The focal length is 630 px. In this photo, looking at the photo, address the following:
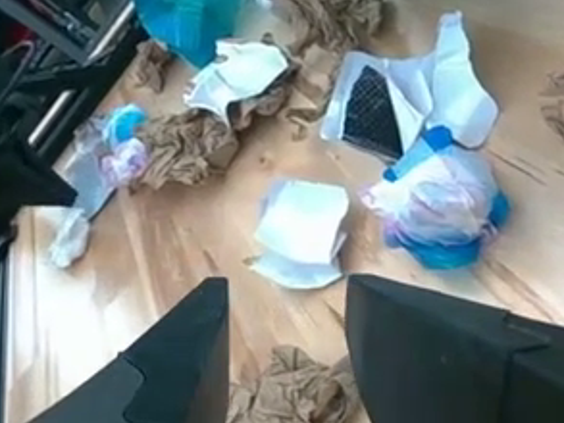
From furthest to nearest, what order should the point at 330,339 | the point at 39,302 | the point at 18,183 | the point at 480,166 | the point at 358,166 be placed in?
1. the point at 39,302
2. the point at 18,183
3. the point at 358,166
4. the point at 330,339
5. the point at 480,166

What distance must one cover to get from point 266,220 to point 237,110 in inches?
4.75

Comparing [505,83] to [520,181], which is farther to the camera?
[505,83]

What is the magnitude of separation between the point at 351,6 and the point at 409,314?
346 millimetres

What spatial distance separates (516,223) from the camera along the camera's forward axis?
260 mm

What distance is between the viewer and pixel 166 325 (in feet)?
0.269

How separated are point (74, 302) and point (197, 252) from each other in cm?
16.5

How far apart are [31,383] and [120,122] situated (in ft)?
0.793

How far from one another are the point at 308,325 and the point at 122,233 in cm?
25.4

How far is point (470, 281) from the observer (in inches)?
10.32

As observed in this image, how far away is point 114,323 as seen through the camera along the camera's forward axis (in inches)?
17.85

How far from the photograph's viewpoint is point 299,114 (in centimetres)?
39.1

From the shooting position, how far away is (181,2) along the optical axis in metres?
0.527

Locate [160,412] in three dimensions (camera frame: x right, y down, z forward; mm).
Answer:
(-12, 19, 60)

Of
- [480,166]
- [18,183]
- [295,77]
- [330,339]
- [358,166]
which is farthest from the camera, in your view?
[18,183]

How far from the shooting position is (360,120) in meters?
0.326

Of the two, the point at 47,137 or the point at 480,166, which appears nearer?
the point at 480,166

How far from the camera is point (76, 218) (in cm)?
56.6

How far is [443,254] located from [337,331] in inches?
2.71

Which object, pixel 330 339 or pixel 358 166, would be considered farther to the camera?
pixel 358 166

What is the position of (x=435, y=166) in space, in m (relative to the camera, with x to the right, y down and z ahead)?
(0.061, -0.018, 0.255)

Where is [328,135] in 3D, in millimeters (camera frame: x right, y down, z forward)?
(23, -40, 329)

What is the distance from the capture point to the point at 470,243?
0.257 meters
